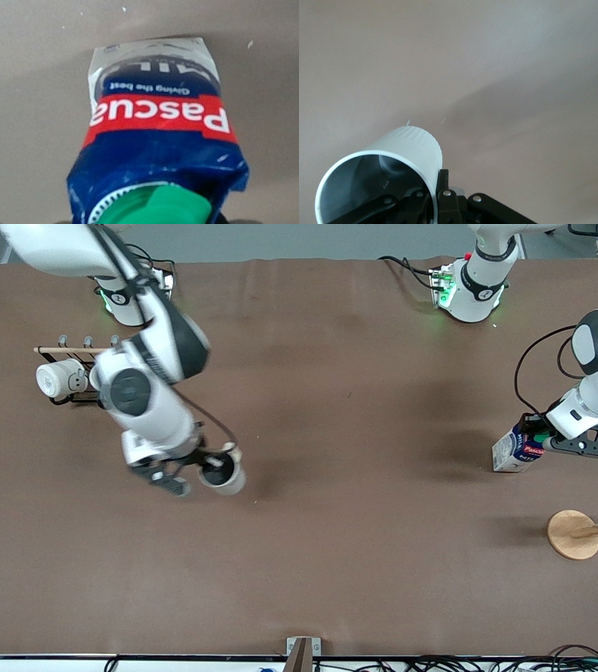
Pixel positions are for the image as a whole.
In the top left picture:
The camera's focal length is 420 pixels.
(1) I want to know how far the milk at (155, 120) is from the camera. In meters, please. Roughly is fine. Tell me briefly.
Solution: In camera coordinates, the milk at (155, 120) has a depth of 0.13 m.
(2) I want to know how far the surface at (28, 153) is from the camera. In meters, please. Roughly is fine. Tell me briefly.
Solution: In camera coordinates, the surface at (28, 153) has a depth of 0.34 m.
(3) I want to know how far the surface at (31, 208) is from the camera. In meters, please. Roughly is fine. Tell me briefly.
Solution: In camera coordinates, the surface at (31, 208) has a depth of 0.35 m.
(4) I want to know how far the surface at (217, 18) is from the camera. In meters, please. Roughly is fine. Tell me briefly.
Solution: In camera coordinates, the surface at (217, 18) has a depth of 0.30 m.
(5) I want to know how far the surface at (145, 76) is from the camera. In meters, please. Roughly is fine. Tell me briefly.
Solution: In camera coordinates, the surface at (145, 76) has a depth of 0.16 m.
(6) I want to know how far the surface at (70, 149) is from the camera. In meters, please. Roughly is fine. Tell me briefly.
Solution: In camera coordinates, the surface at (70, 149) has a depth of 0.33 m.
